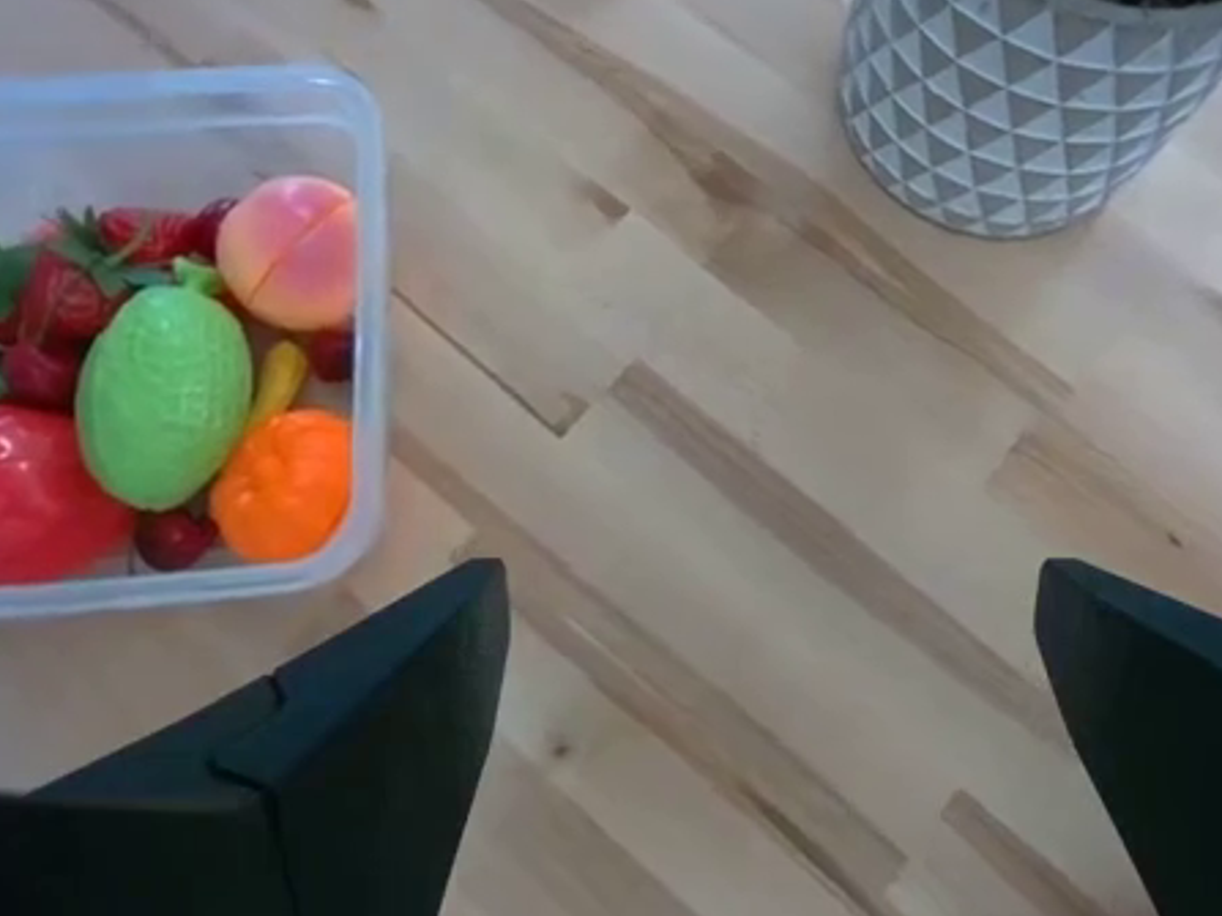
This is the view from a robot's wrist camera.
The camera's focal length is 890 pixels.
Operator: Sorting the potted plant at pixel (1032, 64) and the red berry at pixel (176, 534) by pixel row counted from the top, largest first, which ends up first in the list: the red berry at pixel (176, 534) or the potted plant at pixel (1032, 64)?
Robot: the red berry
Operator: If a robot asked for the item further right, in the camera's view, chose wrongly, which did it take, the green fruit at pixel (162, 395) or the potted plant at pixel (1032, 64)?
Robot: the green fruit
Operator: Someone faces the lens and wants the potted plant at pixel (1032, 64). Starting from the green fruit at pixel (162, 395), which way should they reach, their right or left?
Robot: left
